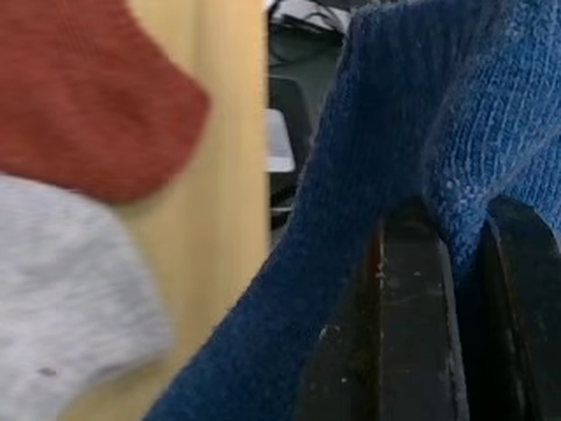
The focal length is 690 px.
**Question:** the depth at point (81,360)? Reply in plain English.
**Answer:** The picture puts point (81,360) at a depth of 21.9 cm.

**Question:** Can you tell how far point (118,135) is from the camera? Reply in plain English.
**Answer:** Along the camera's viewing axis, point (118,135) is 24.1 cm out.

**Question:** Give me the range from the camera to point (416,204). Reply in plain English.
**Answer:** Along the camera's viewing axis, point (416,204) is 8.6 cm out.

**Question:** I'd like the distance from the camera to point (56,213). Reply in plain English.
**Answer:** In this image, the depth of point (56,213) is roughly 22.7 cm.

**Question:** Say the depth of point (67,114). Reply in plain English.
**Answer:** The distance from the camera to point (67,114) comes out to 23.2 cm.

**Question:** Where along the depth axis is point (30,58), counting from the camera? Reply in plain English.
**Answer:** Along the camera's viewing axis, point (30,58) is 22.8 cm out.

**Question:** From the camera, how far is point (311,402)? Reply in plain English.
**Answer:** The camera sees point (311,402) at a depth of 6.5 cm.

